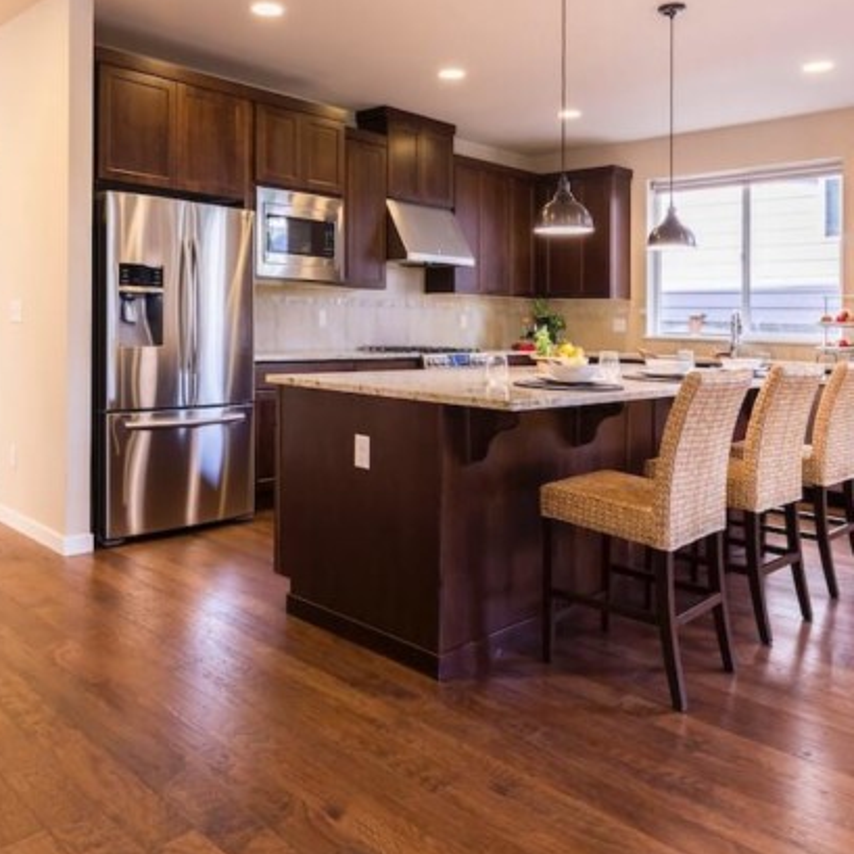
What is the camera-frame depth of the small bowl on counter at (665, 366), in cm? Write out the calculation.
Opposite edges: (644, 365), (693, 367)
Physical size across the line of sight ≈ 22.4 cm
Size in pixels = √((693 - 644)² + (367 - 365)²) = 49 px
Focal length ≈ 840 px
Depth = focal length × physical size / size in pixels = 840 × 22.4 / 49 = 384.0 cm
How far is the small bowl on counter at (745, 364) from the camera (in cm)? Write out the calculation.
Opposite edges: (721, 365), (770, 365)
Physical size across the line of sight ≈ 25.0 cm
Size in pixels = 770 - 721 = 49 px
Depth = focal length × physical size / size in pixels = 840 × 25.0 / 49 = 428.6 cm
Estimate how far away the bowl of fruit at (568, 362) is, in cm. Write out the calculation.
Opposite edges: (536, 365), (597, 365)
Physical size across the line of sight ≈ 20.7 cm
Size in pixels = 597 - 536 = 61 px
Depth = focal length × physical size / size in pixels = 840 × 20.7 / 61 = 285.0 cm
